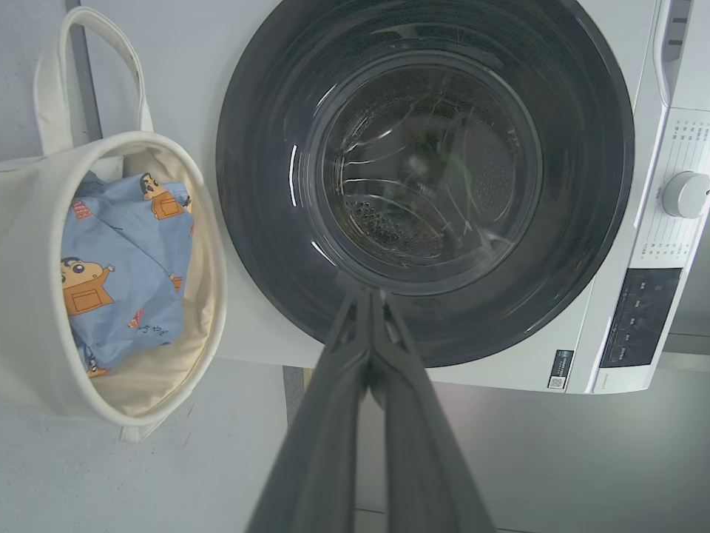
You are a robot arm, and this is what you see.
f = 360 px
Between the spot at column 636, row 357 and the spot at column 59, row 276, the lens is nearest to the spot at column 59, row 276.
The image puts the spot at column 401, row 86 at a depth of 0.443 metres.
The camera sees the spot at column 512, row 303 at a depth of 0.451 metres.
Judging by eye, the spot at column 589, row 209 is 0.401 metres from the camera.
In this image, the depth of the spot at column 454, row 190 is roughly 0.475 metres.
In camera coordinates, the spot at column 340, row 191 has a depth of 0.509 metres.
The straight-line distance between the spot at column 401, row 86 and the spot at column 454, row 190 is 0.147 metres.
